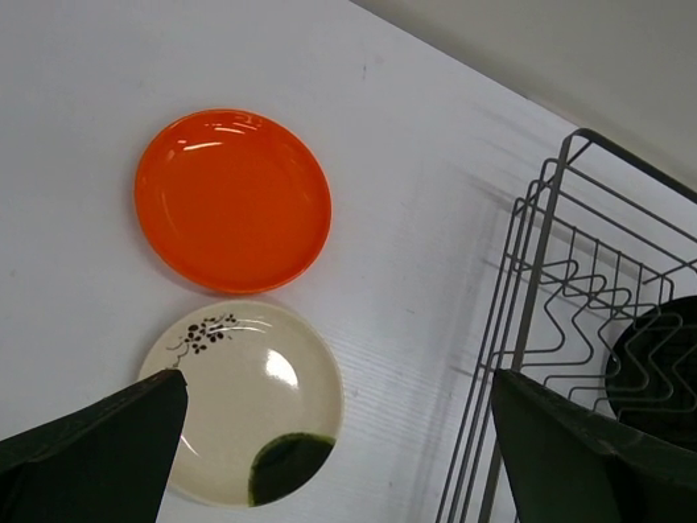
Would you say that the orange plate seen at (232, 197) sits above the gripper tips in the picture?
Yes.

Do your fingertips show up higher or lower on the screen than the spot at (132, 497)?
Higher.

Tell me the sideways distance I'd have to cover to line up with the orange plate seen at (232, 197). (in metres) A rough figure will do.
Left by 0.09 m.

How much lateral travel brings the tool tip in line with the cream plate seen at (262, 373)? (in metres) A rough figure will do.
Left by 0.06 m.

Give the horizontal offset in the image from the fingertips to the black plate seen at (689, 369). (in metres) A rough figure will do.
Right by 0.31 m.

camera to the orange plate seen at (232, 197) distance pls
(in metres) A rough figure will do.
0.41 m.

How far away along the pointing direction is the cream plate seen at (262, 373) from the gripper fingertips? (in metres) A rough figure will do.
0.14 m.

